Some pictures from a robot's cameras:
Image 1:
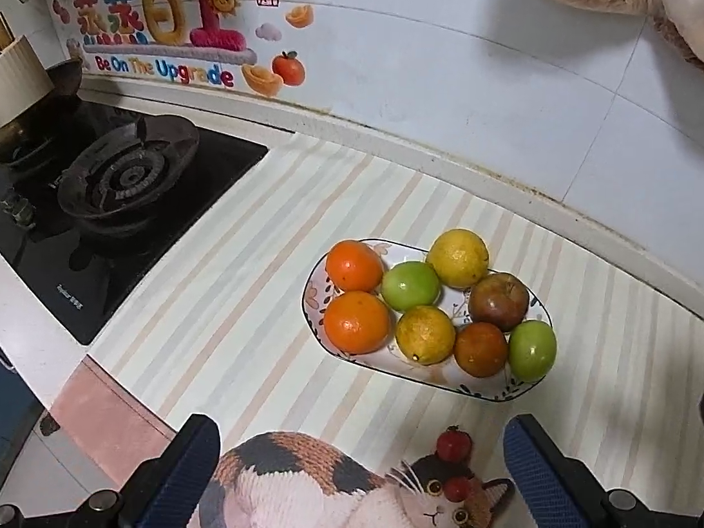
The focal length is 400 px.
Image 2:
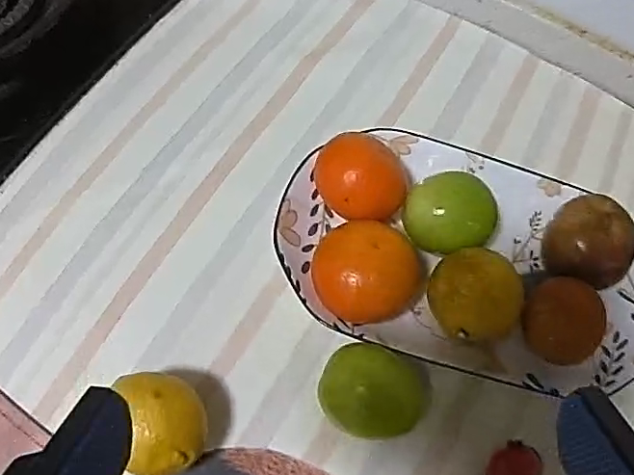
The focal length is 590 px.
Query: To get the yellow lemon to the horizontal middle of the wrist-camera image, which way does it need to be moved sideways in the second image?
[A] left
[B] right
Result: B
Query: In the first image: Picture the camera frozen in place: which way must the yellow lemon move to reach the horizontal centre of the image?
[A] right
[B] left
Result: B
